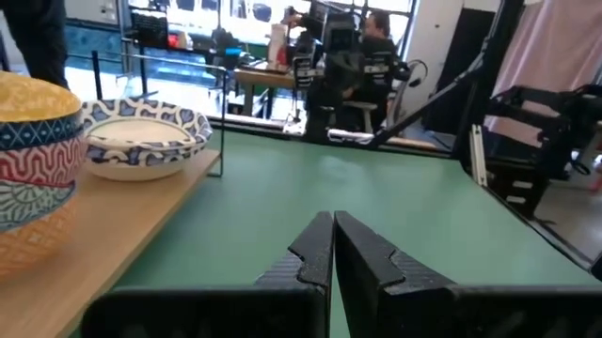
<question>3.4m: is the spot at (103, 38) farther than that from the camera? Reply YES or NO.</question>
<answer>YES</answer>
<question>Guess how far the spot at (499, 230) is from the lens.</question>
<answer>I'd estimate 0.493m.</answer>
<question>Say which is nearer to the lens: the spot at (185, 119) or the spot at (326, 246).</question>
<answer>The spot at (326, 246) sits closer.</answer>
<question>please estimate depth for the spot at (105, 111)</question>
<answer>Close to 0.439m.</answer>
<question>The spot at (413, 39) or the spot at (515, 237), farther from camera?</question>
<answer>The spot at (413, 39), it's more distant.</answer>
